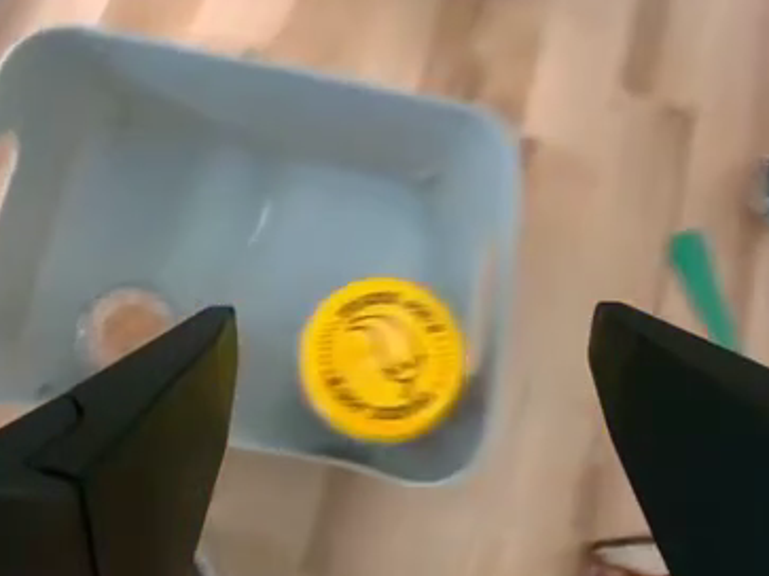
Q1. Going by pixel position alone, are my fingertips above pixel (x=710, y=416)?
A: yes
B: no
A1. A

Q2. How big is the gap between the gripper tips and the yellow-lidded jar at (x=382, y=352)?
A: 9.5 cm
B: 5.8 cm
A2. A

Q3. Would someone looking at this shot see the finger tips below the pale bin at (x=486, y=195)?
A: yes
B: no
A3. A

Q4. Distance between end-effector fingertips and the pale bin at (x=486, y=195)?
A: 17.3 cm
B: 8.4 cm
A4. A

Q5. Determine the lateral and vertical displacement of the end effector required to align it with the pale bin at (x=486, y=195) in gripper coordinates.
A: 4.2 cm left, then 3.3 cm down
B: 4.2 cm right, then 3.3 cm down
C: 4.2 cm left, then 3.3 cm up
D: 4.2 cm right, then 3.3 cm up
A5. B

